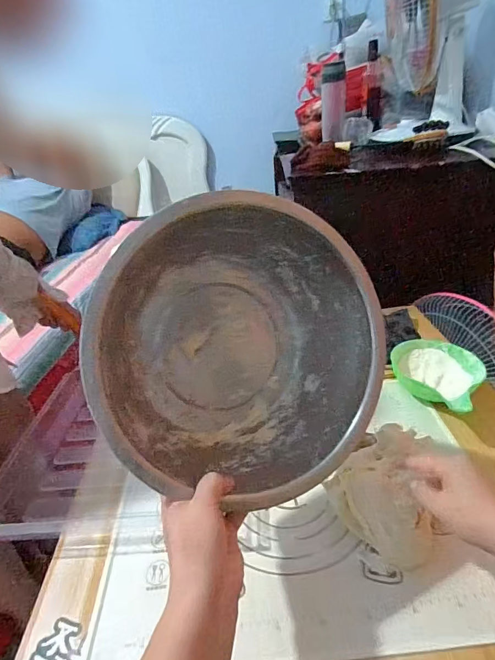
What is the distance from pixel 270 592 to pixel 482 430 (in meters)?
0.40

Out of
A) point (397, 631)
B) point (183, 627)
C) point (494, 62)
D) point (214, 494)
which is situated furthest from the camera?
point (494, 62)

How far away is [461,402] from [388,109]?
1.19 meters

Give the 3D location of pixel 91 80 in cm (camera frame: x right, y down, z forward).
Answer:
(-73.6, -117.5, 184.2)

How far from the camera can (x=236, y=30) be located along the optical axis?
1.87 m

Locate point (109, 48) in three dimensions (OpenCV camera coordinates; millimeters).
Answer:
(-633, -1293, 1801)

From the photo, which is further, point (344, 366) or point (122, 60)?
point (122, 60)

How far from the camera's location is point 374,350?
0.42 metres

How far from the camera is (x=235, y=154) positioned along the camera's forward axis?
7.109 feet

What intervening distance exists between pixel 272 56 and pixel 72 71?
94.6 cm

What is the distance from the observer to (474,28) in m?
1.22

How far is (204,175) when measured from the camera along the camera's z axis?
223.1 cm

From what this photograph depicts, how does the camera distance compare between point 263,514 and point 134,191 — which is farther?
point 134,191

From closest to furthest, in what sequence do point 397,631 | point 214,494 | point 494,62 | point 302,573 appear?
point 214,494 → point 397,631 → point 302,573 → point 494,62

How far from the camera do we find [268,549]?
48.3 cm

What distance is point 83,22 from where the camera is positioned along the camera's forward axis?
1705 mm

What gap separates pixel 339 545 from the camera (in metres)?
0.47

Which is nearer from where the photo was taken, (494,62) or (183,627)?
(183,627)

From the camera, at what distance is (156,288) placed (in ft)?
1.49

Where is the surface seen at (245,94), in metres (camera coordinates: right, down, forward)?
(-0.010, -1.217, 2.023)

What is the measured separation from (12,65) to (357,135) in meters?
1.50

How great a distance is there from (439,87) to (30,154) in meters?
1.59

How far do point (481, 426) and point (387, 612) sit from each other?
325 mm
